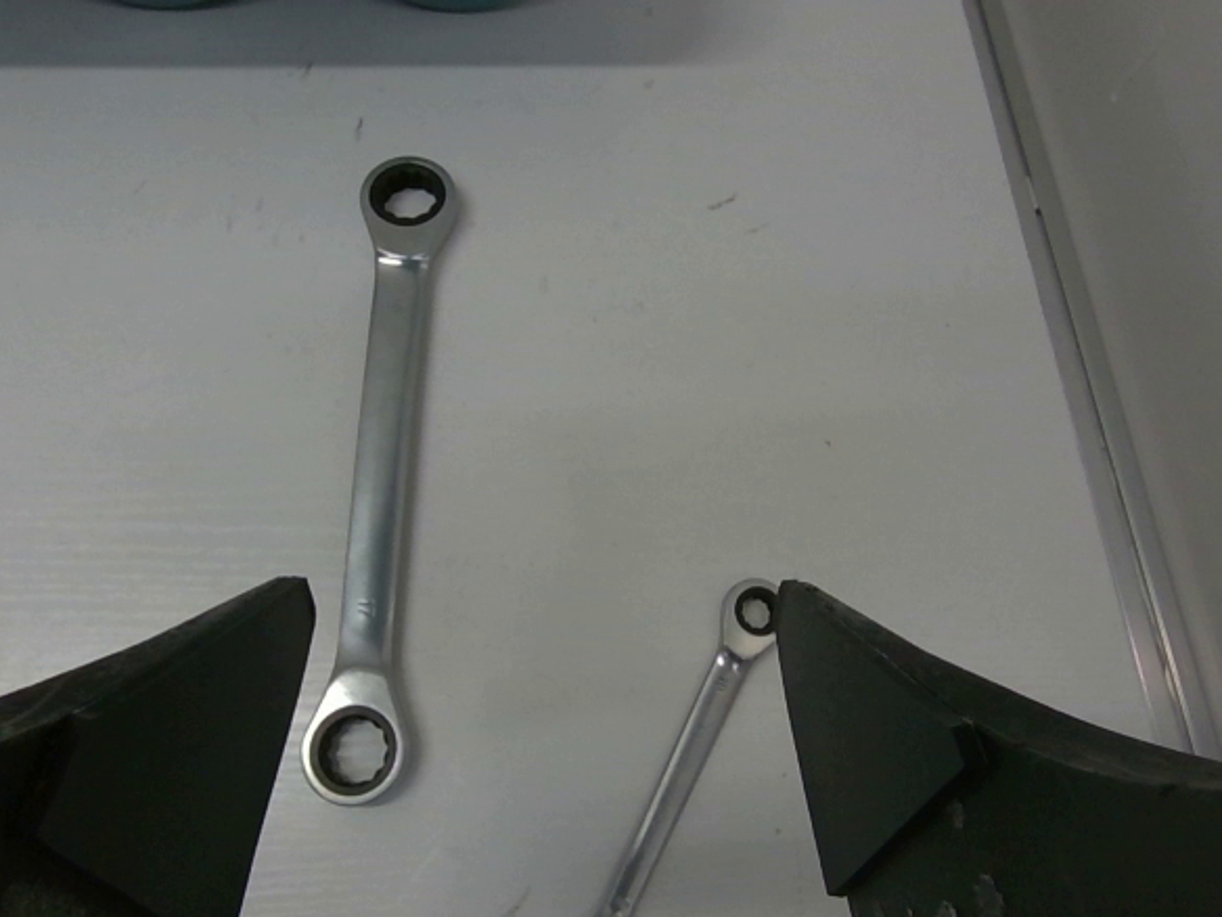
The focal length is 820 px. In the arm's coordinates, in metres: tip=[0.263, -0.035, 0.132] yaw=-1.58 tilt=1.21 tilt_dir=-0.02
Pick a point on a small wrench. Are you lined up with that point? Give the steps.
Small wrench: pixel (679, 804)
Spot straight below the gripper: (539, 682)
Offset right in the picture ≈ 0.044 m
Offset up in the picture ≈ -0.037 m
Picture right, in the arm's axes = (cos(yaw), sin(yaw)) = (cos(-1.58), sin(-1.58)) = (-0.009, -1.000)
Picture up, in the arm's axes = (-sin(yaw), cos(yaw)) = (1.000, -0.009)
Move = offset right × picture right + offset up × picture up = 0.044 × (-0.009, -1.000) + (-0.037) × (1.000, -0.009) = (-0.037, -0.044) m
New position = tip + move = (0.263, -0.035) + (-0.037, -0.044) = (0.226, -0.079) m
Length of the move = √((-0.037)² + (-0.044)²) = 0.057 m
Lined up (within 0.02 m)? 0.057 ≥ 0.02, so no
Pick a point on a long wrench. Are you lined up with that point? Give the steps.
Long wrench: pixel (381, 482)
Spot straight below the gripper: (539, 682)
Offset right in the picture ≈ -0.055 m
Offset up in the picture ≈ 0.066 m
Picture right, in the arm's axes = (cos(yaw), sin(yaw)) = (cos(-1.58), sin(-1.58)) = (-0.009, -1.000)
Picture up, in the arm's axes = (-sin(yaw), cos(yaw)) = (1.000, -0.009)
Move = offset right × picture right + offset up × picture up = -0.055 × (-0.009, -1.000) + 0.066 × (1.000, -0.009) = (0.066, 0.054) m
New position = tip + move = (0.263, -0.035) + (0.066, 0.054) = (0.329, 0.019) m
Length of the move = √(0.066² + 0.054²) = 0.085 m
Lined up (within 0.02 m)? 0.085 ≥ 0.02, so no
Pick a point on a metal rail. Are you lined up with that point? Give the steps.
Metal rail: pixel (1097, 419)
Spot straight below the gripper: (539, 682)
Offset right in the picture ≈ 0.235 m
Offset up in the picture ≈ 0.116 m
Picture right, in the arm's axes = (cos(yaw), sin(yaw)) = (cos(-1.58), sin(-1.58)) = (-0.009, -1.000)
Picture up, in the arm's axes = (-sin(yaw), cos(yaw)) = (1.000, -0.009)
Move = offset right × picture right + offset up × picture up = 0.235 × (-0.009, -1.000) + 0.116 × (1.000, -0.009) = (0.114, -0.236) m
New position = tip + move = (0.263, -0.035) + (0.114, -0.236) = (0.377, -0.271) m
Length of the move = √(0.114² + (-0.236)²) = 0.262 m
Lined up (within 0.02 m)? 0.262 ≥ 0.02, so no
